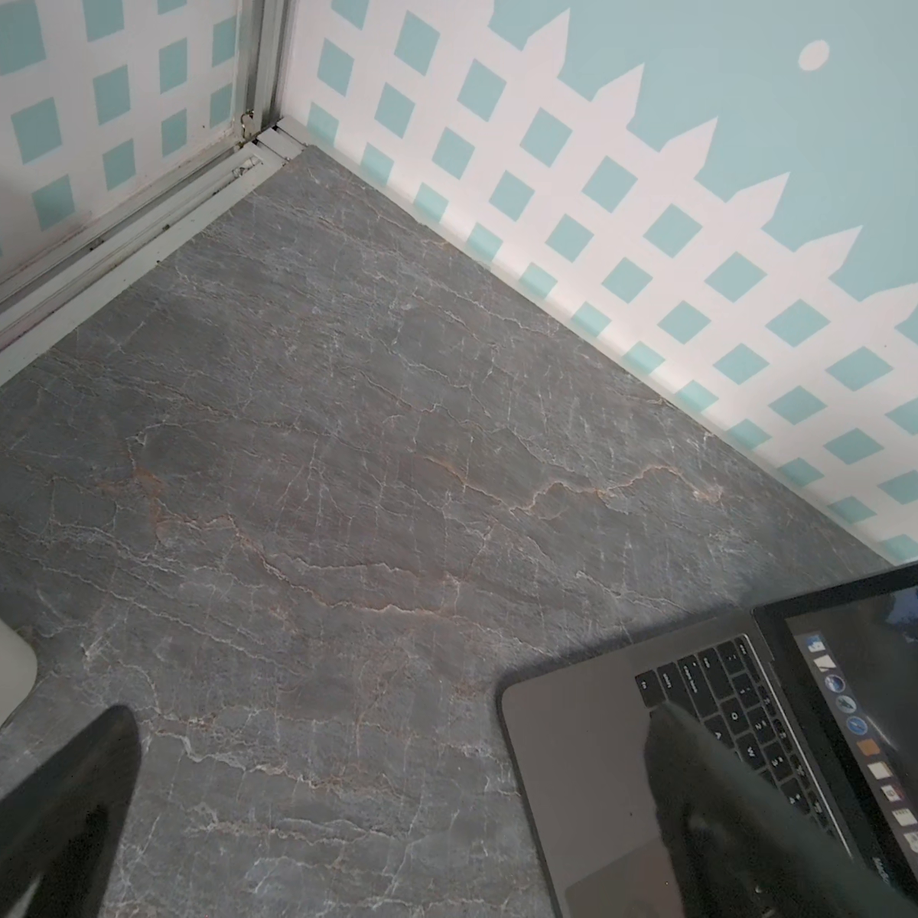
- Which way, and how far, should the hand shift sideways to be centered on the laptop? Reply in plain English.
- About 30.5 centimetres to the right.
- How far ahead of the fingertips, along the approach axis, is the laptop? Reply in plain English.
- 14.1 centimetres from the fingertips.
